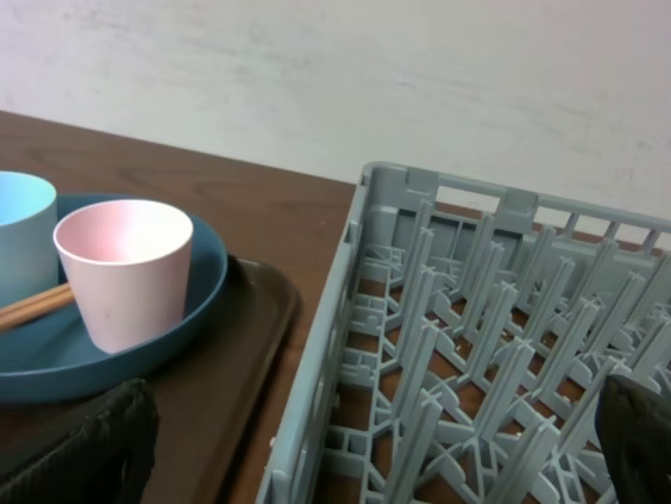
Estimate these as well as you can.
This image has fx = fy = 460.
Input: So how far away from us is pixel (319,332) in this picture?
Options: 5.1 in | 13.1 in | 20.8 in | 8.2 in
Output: 8.2 in
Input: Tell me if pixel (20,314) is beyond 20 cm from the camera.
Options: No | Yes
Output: Yes
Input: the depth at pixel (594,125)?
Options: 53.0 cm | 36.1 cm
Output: 53.0 cm
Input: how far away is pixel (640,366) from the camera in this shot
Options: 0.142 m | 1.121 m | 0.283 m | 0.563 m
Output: 0.283 m
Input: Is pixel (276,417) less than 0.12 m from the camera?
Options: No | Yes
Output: No
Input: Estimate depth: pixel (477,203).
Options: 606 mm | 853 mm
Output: 606 mm
